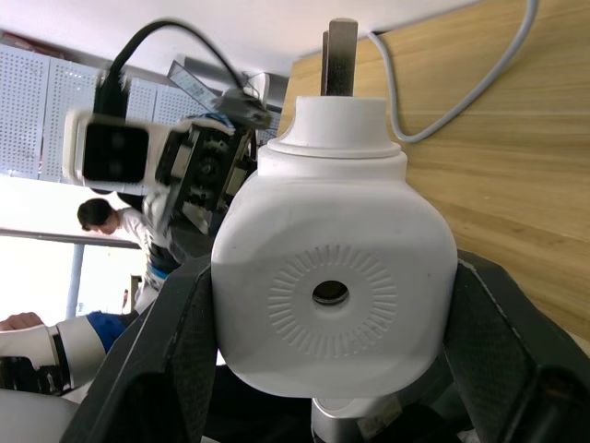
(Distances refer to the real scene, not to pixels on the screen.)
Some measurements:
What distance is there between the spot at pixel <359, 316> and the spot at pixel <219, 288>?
Around 33 mm, point to point.
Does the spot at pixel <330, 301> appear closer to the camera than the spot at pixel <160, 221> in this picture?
yes
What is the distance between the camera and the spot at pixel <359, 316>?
That's 85 mm.
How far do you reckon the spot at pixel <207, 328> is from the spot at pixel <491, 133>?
They're about 306 mm apart.
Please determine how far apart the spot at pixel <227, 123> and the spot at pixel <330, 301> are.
Somewhere around 172 mm.
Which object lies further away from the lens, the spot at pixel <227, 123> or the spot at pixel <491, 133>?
I'd go with the spot at pixel <491, 133>.
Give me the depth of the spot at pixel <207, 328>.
Around 83 mm.
